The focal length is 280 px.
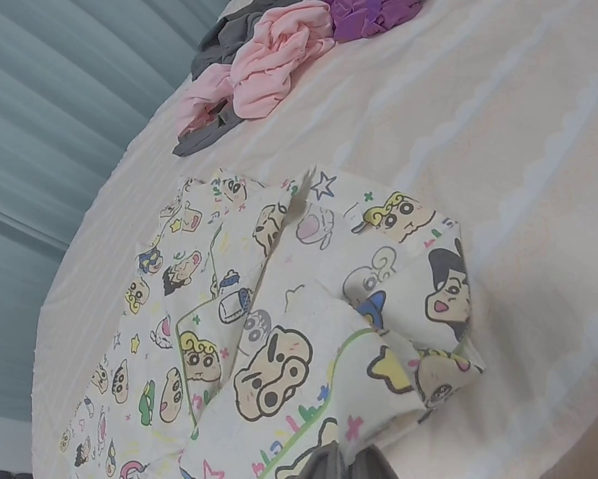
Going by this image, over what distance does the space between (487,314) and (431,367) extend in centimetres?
4.8

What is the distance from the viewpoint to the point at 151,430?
0.22 meters

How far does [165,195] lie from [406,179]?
42.1 centimetres

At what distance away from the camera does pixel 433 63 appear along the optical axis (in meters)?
0.24

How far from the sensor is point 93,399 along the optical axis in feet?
1.13

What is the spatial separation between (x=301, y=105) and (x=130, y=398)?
15.74 inches

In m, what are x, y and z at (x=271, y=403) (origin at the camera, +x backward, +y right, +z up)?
(-0.115, -0.014, -0.073)

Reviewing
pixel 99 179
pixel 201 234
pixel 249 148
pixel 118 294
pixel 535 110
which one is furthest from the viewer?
pixel 99 179

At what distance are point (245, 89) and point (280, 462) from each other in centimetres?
42.1

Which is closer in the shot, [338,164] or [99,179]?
[338,164]

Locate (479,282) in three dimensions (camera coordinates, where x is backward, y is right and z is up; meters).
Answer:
(-0.130, 0.095, -0.020)

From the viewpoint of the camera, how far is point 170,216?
39.6cm

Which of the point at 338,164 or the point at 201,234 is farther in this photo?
the point at 201,234

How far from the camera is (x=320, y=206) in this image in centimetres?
23.1

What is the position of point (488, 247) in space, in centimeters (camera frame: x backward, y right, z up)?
(-13.6, 10.4, -0.1)

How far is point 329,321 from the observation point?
121 millimetres

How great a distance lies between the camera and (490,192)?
152 millimetres

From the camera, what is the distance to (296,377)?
0.376 feet

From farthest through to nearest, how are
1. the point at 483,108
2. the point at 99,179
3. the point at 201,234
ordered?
the point at 99,179 → the point at 201,234 → the point at 483,108

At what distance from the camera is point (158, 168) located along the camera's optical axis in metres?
0.61

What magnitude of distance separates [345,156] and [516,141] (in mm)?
134

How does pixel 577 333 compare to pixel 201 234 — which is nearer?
pixel 577 333

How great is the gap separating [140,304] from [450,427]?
1.175ft
